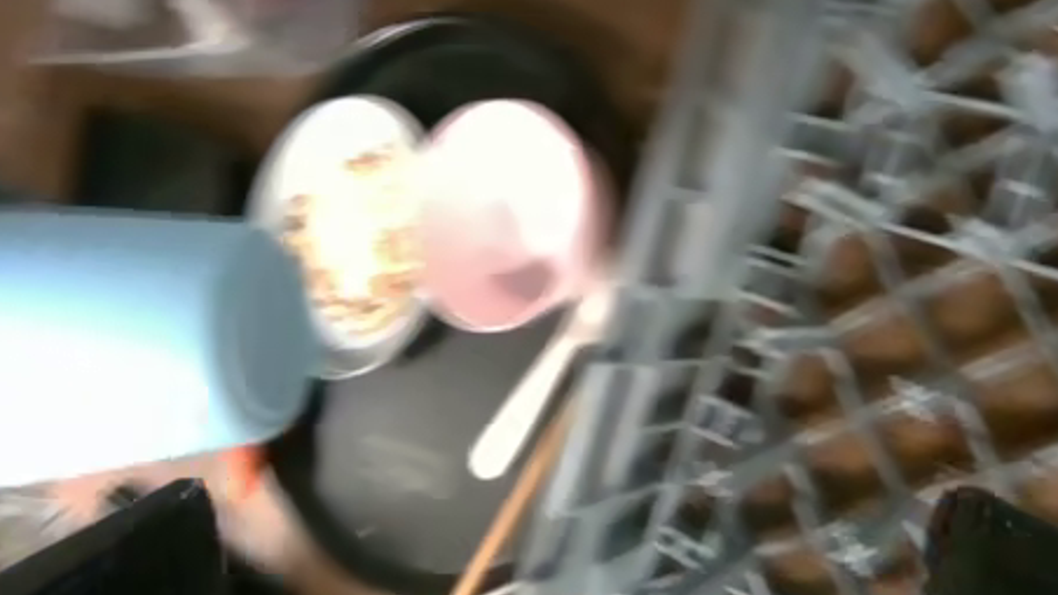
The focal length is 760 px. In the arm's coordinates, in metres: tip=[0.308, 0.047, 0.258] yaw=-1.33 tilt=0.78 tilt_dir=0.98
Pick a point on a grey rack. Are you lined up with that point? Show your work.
Grey rack: at (981, 209)
Going straight down, the gripper lands at: (934, 397)
Gap right in the picture ≈ 0.022 m
Gap up in the picture ≈ 0.075 m
Picture right, in the arm's axes = (cos(yaw), sin(yaw)) = (cos(-1.33), sin(-1.33)) = (0.238, -0.971)
Picture up, in the arm's axes = (-sin(yaw), cos(yaw)) = (0.971, 0.238)
Move = gap right × picture right + gap up × picture up = 0.022 × (0.238, -0.971) + 0.075 × (0.971, 0.238) = (0.078, -0.004) m
Goal = tip + move = (0.308, 0.047) + (0.078, -0.004) = (0.386, 0.043) m
Distance to move = √(0.078² + (-0.004)²) = 0.078 m
Lined up (within 0.02 m)? 0.078 ≥ 0.02, so no
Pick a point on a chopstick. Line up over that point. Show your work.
Chopstick: at (523, 493)
Going straight down, the gripper lands at: (934, 397)
Gap right in the picture ≈ -0.203 m
Gap up in the picture ≈ -0.058 m
Picture right, in the arm's axes = (cos(yaw), sin(yaw)) = (cos(-1.33), sin(-1.33)) = (0.238, -0.971)
Picture up, in the arm's axes = (-sin(yaw), cos(yaw)) = (0.971, 0.238)
Move = gap right × picture right + gap up × picture up = -0.203 × (0.238, -0.971) + (-0.058) × (0.971, 0.238) = (-0.105, 0.183) m
Goal = tip + move = (0.308, 0.047) + (-0.105, 0.183) = (0.203, 0.230) m
Distance to move = √((-0.105)² + 0.183²) = 0.211 m
Already lined up (within 0.02 m)? 0.211 ≥ 0.02, so no
